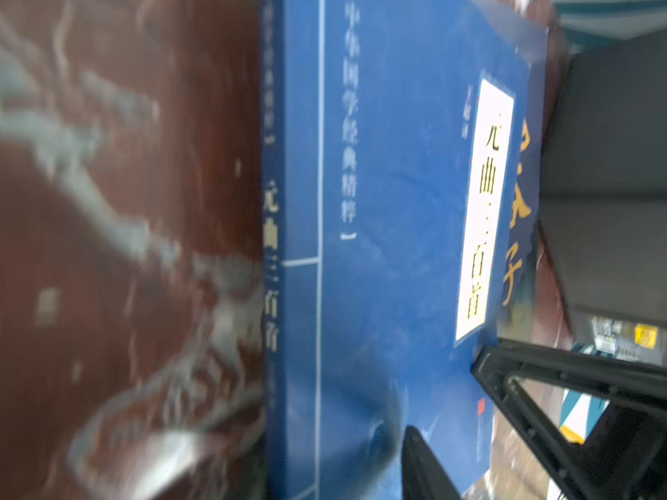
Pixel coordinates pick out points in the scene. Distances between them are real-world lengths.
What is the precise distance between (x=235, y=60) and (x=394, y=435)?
110 mm

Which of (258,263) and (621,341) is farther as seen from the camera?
(621,341)

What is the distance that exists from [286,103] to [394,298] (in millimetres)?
57

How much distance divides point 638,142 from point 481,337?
16.8 centimetres

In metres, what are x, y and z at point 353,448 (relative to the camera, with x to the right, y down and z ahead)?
(0.006, 0.051, 0.086)

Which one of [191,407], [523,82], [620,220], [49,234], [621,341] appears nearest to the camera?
[49,234]

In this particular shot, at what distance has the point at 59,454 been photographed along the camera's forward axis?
6.2cm

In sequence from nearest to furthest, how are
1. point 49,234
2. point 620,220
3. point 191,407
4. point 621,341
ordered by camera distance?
point 49,234
point 191,407
point 620,220
point 621,341

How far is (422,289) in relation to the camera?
0.104 meters

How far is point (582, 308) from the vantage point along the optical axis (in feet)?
1.127

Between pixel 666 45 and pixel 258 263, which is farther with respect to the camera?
pixel 666 45

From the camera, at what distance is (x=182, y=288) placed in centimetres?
7.5

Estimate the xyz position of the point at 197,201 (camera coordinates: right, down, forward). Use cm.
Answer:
(-3.2, -1.0, 7.5)

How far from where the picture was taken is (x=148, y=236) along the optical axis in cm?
6.9

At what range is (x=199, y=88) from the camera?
7.4 cm

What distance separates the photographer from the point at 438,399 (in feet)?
0.399

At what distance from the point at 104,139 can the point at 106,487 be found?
6.8 cm

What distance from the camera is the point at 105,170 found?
6.3 centimetres

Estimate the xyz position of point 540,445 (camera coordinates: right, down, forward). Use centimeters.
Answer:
(8.7, 7.7, 12.9)

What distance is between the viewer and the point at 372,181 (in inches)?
3.16

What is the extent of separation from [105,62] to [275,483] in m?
0.088

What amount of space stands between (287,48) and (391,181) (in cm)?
3.9

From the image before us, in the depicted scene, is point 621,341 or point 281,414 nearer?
point 281,414
